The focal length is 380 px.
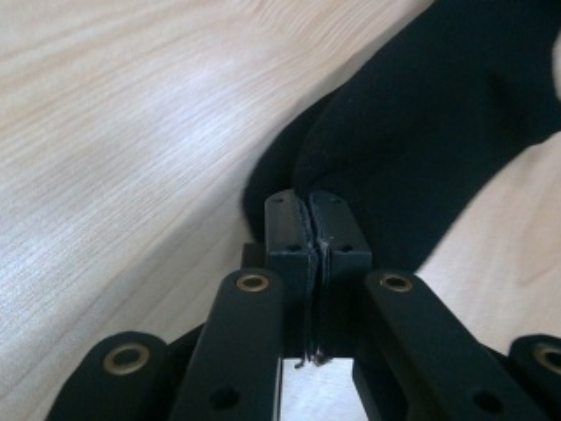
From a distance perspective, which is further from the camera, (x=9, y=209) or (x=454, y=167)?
(x=454, y=167)

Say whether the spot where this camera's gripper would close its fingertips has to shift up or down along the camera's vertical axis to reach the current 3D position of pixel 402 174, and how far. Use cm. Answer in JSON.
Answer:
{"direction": "up", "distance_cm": 2.3}

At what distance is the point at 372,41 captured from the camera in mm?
202

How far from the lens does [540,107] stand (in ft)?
0.69

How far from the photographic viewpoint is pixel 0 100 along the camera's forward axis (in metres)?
0.14

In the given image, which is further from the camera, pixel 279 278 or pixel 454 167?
pixel 454 167

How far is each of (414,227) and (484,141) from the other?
67 millimetres

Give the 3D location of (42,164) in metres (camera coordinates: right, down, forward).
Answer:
(-0.085, -0.017, 0.132)

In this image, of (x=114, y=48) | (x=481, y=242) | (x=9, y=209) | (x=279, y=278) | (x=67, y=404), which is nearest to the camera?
(x=67, y=404)

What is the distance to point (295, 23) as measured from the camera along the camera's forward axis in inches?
7.51

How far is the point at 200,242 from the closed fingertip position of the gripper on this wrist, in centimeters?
4.3

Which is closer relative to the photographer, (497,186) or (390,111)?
(390,111)

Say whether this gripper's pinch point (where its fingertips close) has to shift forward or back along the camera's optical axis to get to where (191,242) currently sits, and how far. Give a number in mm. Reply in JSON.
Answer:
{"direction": "forward", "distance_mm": 24}

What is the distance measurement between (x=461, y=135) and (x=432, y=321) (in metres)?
0.15

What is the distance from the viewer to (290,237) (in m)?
0.09

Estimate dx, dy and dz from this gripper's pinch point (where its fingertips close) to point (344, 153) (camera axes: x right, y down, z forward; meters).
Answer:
(0.020, -0.030, 0.039)

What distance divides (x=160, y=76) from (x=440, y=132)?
0.426 feet

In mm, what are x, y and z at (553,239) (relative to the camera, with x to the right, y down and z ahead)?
(134, 14, 191)

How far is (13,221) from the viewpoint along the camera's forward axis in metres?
0.12

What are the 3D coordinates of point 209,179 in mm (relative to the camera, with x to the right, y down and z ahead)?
(-28, -12, 148)

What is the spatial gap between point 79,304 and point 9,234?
3.3cm

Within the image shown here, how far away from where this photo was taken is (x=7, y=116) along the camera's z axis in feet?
0.44

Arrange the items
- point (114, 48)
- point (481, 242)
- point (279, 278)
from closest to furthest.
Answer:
point (279, 278) < point (114, 48) < point (481, 242)

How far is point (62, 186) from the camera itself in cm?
13.1

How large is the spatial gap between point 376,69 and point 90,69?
125 mm

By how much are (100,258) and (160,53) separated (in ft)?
0.30

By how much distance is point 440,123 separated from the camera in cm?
18.3
